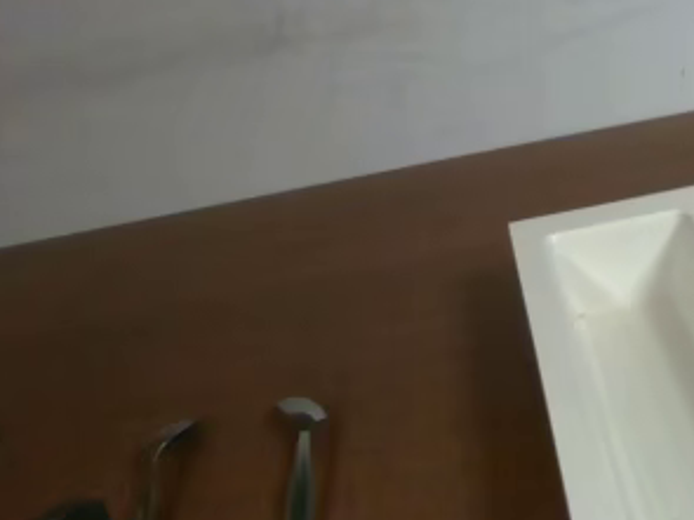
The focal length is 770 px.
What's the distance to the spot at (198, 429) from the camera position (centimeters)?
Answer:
41.5 centimeters.
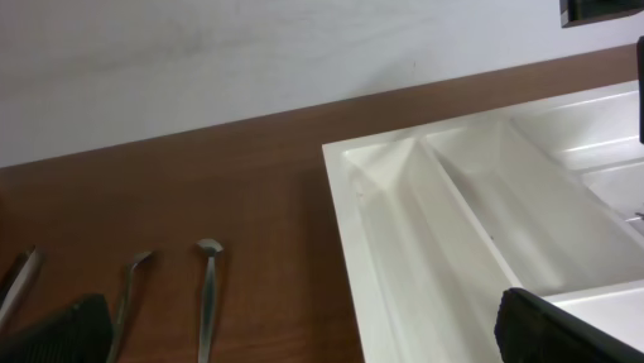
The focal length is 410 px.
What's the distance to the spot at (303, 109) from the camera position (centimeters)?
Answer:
61.6 centimeters.
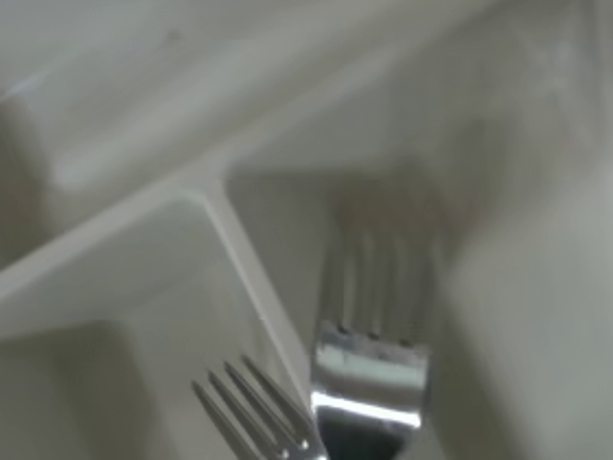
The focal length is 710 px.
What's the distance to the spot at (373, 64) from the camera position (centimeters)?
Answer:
17.1 centimeters.
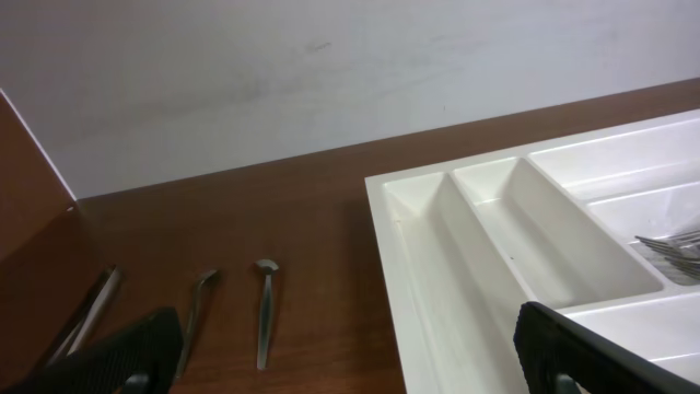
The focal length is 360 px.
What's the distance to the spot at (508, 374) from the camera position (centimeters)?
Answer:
24.6 centimeters.
